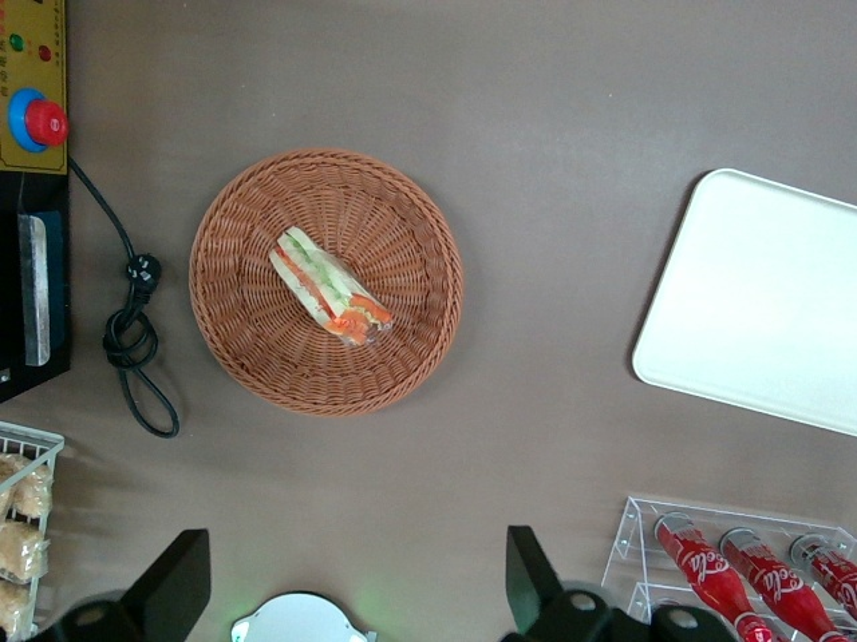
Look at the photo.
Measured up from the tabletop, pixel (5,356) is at 5.2 inches.
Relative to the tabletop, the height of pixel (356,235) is 0.7 inches.
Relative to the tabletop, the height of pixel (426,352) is 1.9 inches.
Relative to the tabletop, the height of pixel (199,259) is 2.2 inches.
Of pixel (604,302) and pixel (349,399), pixel (604,302) is lower.
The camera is 24.1 inches above the tabletop.
